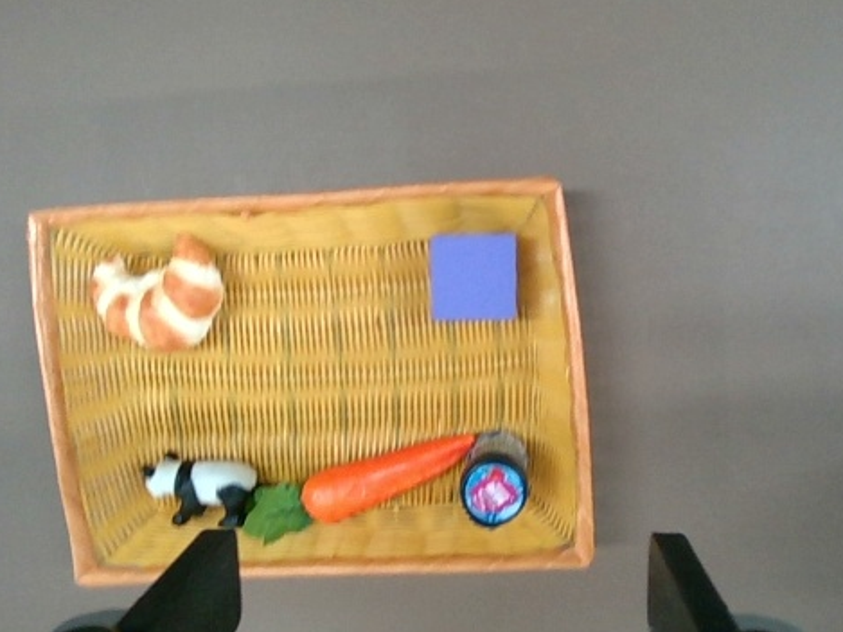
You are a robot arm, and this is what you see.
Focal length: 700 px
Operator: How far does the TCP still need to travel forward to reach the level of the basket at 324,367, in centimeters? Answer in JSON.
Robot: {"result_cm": 39.9}
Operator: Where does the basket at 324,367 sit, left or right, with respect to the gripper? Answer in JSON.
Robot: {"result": "left"}
